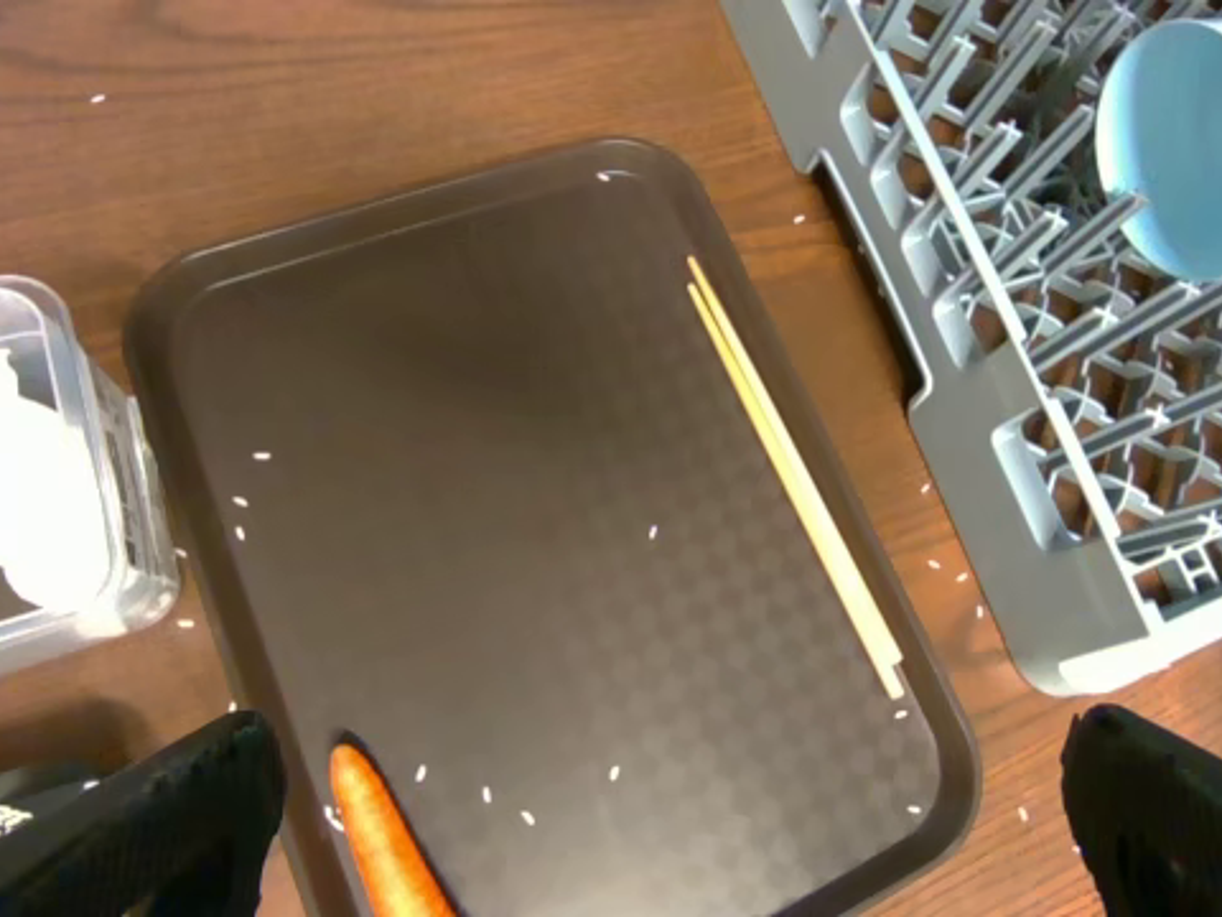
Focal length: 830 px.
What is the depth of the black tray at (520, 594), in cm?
39.2
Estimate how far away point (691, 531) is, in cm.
41.4
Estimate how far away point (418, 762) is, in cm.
36.4
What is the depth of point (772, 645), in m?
0.406
